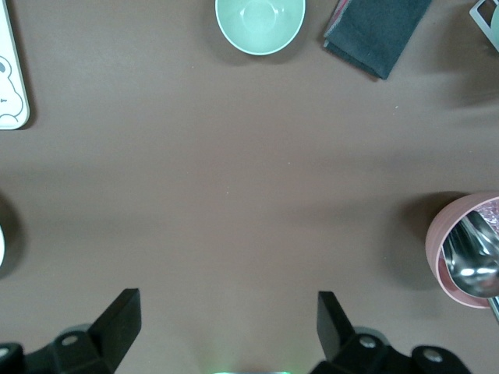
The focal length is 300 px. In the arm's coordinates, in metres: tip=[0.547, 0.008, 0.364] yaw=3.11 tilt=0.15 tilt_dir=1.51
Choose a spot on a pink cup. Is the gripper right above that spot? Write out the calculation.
Pink cup: pixel (451, 214)
Spot straight below the gripper: (243, 167)
Offset right in the picture: about 0.323 m
Offset up in the picture: about -0.064 m
Picture right, in the arm's axes = (cos(yaw), sin(yaw)) = (cos(3.11), sin(3.11)) = (-1.000, 0.032)
Picture up, in the arm's axes = (-sin(yaw), cos(yaw)) = (-0.032, -1.000)
Move = offset right * picture right + offset up * picture up = 0.323 * (-1.000, 0.032) + (-0.064) * (-0.032, -1.000) = (-0.321, 0.074) m
Target = tip + move = (0.547, 0.008) + (-0.321, 0.074) = (0.226, 0.082) m
Length of the move = sqrt((-0.321)^2 + 0.074^2) = 0.329 m
Lined up (within 0.02 m)? 0.329 >= 0.02, so no
